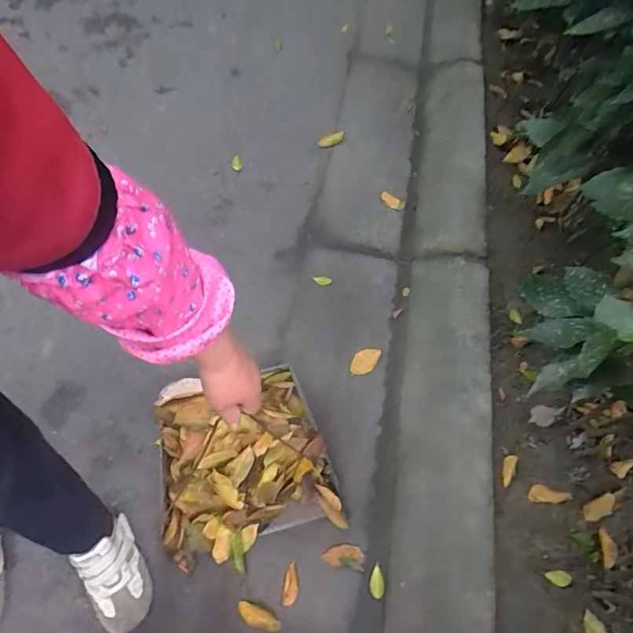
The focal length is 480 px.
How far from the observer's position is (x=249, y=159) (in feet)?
5.12

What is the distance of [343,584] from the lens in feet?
3.15

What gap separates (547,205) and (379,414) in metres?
0.93

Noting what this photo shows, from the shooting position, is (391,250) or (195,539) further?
(391,250)

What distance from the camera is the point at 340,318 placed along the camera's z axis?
127.7 centimetres

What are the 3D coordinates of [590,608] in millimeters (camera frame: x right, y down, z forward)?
(535, 568, 930)

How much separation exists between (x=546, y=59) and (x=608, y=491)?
6.033 ft

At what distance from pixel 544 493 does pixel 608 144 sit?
0.79 m

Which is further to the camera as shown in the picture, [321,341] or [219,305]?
[321,341]

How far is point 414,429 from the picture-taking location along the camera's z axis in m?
1.13

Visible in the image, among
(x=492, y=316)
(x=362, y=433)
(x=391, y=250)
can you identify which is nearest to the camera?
(x=362, y=433)

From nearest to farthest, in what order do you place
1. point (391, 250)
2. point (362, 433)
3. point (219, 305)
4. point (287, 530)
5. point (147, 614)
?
1. point (219, 305)
2. point (147, 614)
3. point (287, 530)
4. point (362, 433)
5. point (391, 250)

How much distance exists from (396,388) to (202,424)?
48.7 cm

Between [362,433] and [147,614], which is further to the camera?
[362,433]

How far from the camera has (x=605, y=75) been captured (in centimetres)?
109.0

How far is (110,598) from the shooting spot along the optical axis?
86.3 centimetres

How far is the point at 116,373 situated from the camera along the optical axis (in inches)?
44.37

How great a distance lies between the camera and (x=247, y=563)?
951mm

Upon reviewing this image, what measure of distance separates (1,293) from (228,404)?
3.115 feet

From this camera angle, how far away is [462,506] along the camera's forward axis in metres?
1.00

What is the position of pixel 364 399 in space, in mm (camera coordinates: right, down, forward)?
(119, 204, 1174)

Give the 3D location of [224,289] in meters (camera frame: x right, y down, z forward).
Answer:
(-0.082, -0.024, 0.423)

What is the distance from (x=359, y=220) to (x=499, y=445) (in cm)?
77.1
